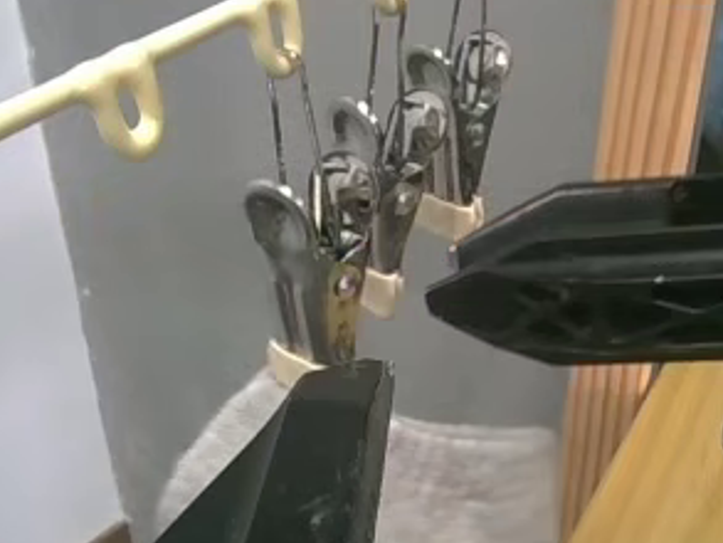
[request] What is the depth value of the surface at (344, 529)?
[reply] 0.070 metres.
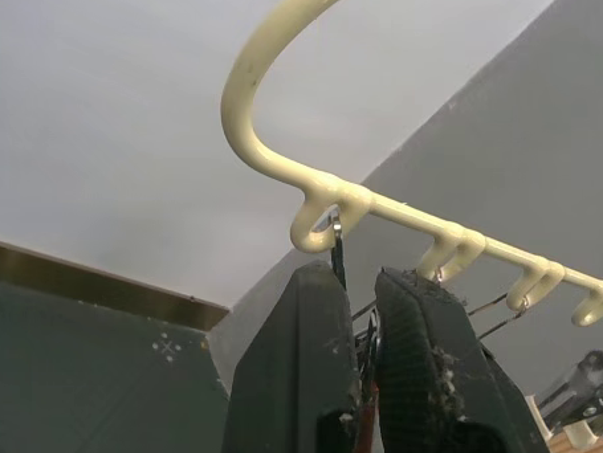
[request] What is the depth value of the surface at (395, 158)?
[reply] 0.998 metres.
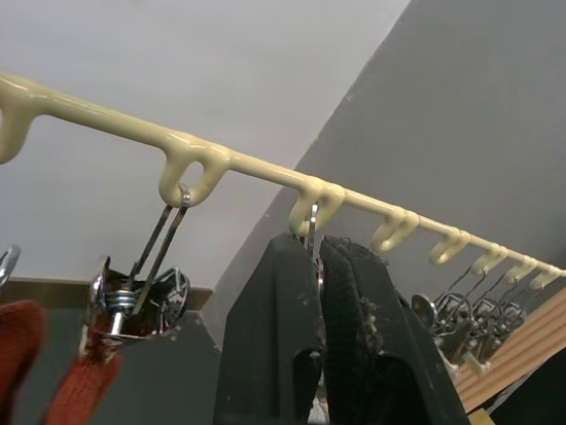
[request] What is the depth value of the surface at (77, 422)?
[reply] 0.143 metres.
